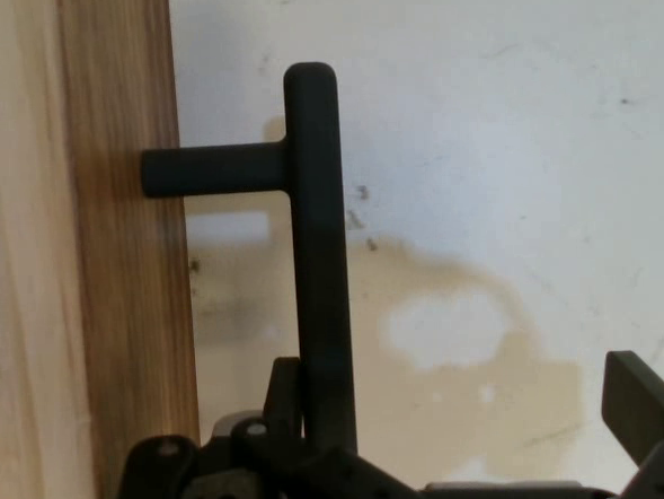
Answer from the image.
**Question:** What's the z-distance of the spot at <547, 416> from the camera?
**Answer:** 25.8 cm

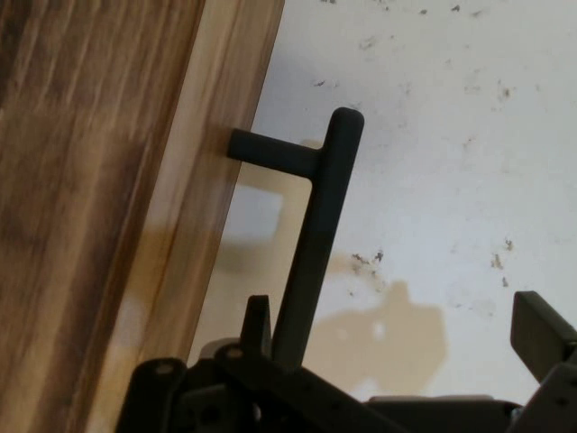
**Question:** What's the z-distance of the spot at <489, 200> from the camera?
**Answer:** 30.1 cm

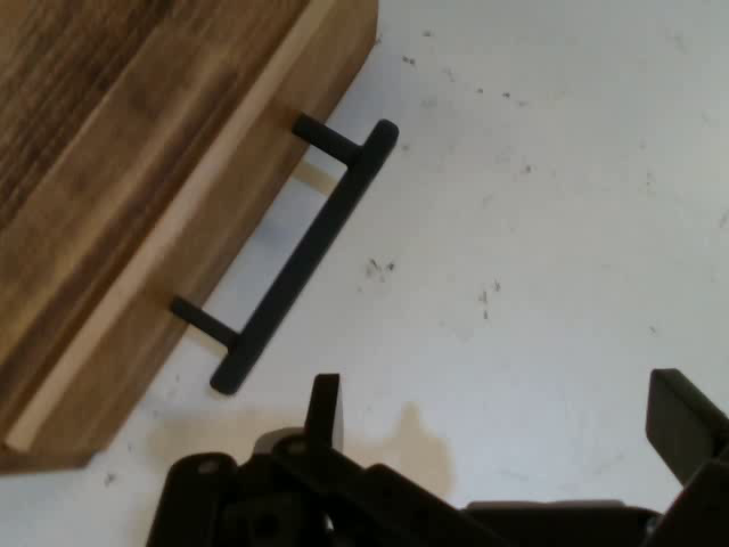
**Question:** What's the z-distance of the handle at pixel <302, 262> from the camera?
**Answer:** 37.8 cm

